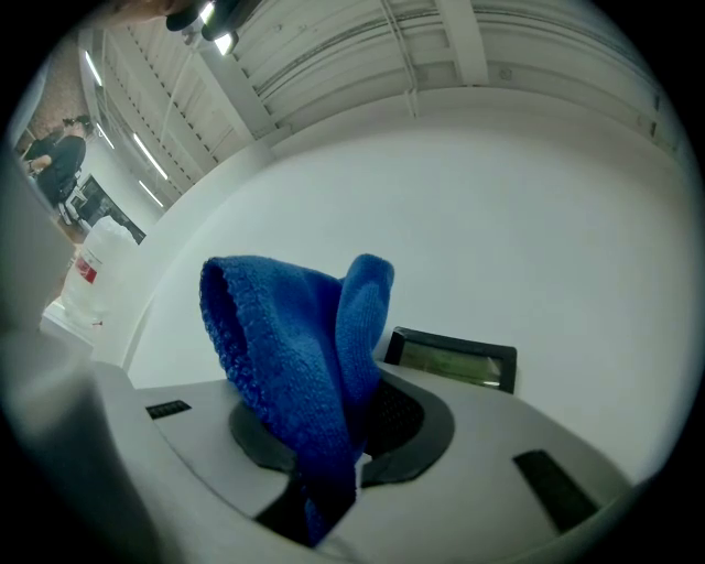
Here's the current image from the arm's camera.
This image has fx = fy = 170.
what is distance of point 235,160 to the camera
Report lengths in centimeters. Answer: 102.7 cm
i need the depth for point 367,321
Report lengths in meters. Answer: 0.080 m
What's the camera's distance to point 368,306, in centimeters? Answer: 8.3 cm
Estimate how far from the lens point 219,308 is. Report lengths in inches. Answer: 2.4 in
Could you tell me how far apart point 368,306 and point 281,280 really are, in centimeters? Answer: 4.4 cm
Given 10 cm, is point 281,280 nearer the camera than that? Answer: yes
